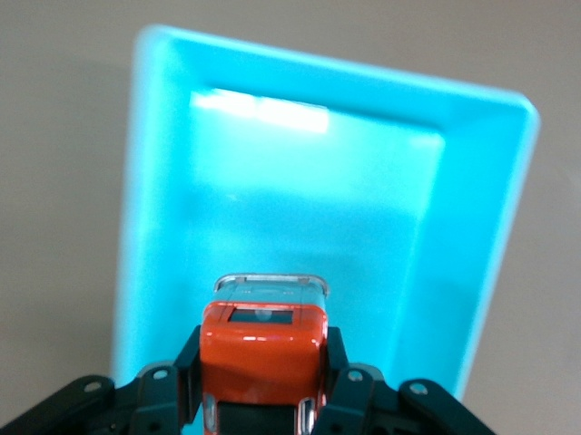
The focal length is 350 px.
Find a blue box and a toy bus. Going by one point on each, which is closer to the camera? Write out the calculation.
Blue box: at (372, 178), depth ~ 31.9 cm
Toy bus: at (263, 333), depth ~ 12.4 cm
Compare the depths: 12.4 < 31.9
Closer to the camera: toy bus
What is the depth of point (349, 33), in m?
0.297
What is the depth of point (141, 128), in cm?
30.1
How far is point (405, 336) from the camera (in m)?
0.320
